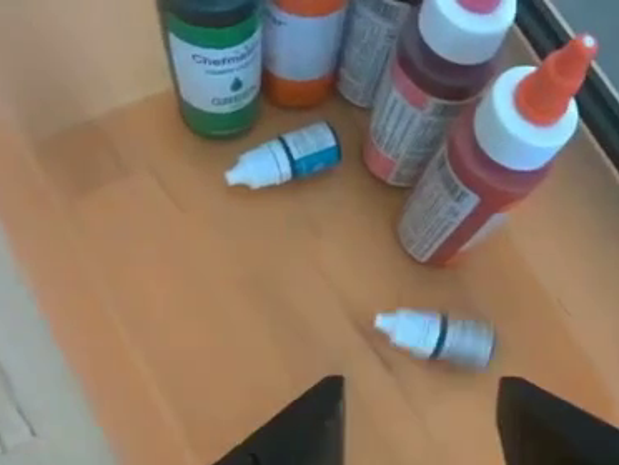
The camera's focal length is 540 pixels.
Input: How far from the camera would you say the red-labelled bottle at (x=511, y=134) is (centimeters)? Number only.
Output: 15.3
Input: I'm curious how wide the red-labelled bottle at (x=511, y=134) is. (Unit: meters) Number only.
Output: 0.032
